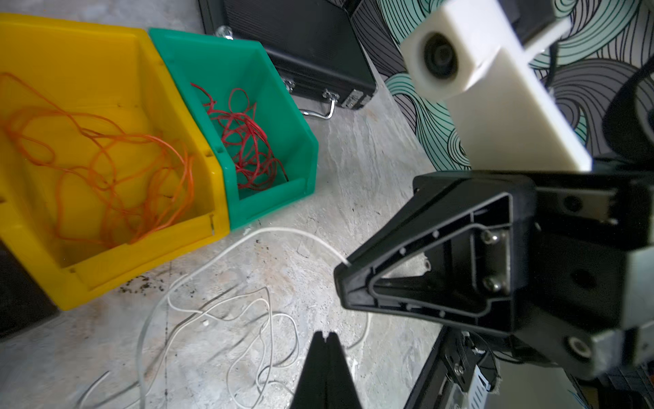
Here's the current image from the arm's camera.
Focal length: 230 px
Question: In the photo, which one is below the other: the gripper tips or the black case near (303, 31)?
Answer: The gripper tips.

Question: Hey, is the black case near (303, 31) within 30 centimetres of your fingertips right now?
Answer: Nope.

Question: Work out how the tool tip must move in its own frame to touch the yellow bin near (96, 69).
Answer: Left by 19.1 centimetres, up by 10.1 centimetres, forward by 16.8 centimetres.

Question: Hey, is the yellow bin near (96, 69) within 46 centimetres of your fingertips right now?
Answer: Yep.

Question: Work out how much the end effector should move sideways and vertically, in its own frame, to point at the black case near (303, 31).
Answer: Left by 2.5 centimetres, up by 16.2 centimetres.

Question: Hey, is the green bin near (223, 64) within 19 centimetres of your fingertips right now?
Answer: Nope.

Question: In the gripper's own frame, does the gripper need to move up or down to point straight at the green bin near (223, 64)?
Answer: Up.

